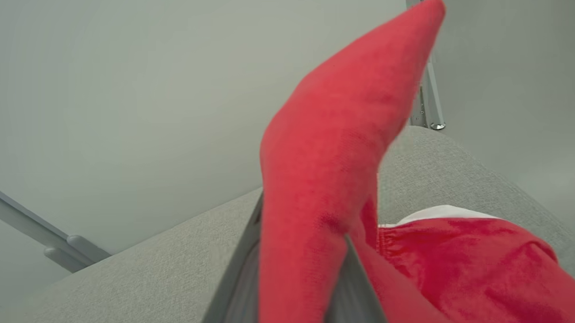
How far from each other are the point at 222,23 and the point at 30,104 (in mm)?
373

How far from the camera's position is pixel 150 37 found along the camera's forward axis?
46.1 cm

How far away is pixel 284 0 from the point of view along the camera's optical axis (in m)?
0.466

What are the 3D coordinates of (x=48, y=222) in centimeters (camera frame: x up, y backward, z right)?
(-14.8, -67.2, -58.1)

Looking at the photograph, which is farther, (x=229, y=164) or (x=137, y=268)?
(x=229, y=164)

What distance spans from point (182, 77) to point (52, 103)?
236mm

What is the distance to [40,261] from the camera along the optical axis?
2.410 feet

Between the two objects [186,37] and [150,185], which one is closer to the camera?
[186,37]

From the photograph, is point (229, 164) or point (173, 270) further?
point (229, 164)

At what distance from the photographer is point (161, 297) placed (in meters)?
0.271

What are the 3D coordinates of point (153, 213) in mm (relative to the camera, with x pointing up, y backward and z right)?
(-132, -716, -338)

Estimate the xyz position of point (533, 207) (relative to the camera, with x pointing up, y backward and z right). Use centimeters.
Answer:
(-4.6, -27.9, 24.5)

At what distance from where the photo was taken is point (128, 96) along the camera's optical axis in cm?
52.0

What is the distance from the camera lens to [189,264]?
0.286 m

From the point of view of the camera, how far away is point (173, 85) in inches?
20.65

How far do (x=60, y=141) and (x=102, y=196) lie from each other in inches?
6.47

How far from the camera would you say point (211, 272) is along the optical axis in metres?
0.271

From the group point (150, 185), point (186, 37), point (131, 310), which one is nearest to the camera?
point (131, 310)

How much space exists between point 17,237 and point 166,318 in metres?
0.693

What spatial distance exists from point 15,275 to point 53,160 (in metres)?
0.445

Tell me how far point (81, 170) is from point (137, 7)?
0.375m

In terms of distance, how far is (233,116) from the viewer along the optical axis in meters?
0.593

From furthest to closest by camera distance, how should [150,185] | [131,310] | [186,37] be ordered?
[150,185] > [186,37] > [131,310]
